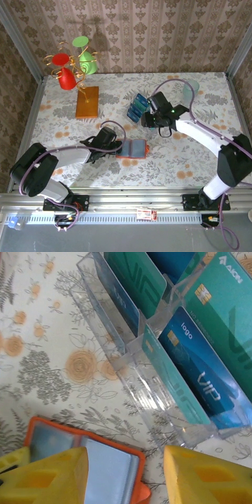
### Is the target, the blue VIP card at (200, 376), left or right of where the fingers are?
right

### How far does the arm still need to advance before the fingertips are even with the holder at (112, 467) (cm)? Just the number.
9

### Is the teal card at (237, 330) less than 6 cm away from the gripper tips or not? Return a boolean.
False

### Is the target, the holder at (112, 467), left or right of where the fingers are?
left

